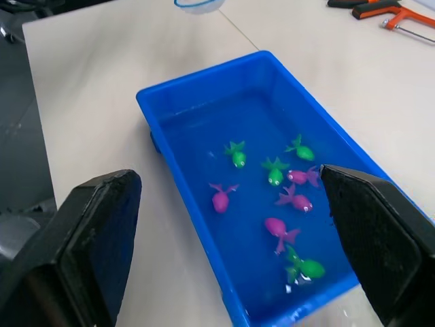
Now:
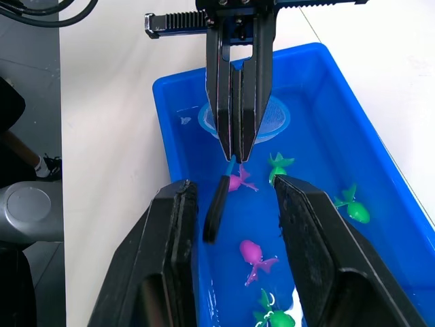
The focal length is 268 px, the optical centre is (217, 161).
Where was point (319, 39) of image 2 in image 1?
hidden
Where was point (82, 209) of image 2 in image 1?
hidden
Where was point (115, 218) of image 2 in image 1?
hidden
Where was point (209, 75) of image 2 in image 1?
moved
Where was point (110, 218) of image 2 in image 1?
hidden
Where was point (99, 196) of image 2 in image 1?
hidden
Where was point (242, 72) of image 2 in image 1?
moved
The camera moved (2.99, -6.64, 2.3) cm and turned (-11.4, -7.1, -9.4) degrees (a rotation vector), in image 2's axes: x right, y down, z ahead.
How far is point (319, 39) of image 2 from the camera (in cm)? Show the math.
Match in image 1: hidden, so can't triangulate
Depth ~ 37.2 cm
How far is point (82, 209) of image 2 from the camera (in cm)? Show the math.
Match in image 1: hidden, so can't triangulate
Depth ~ 28.4 cm
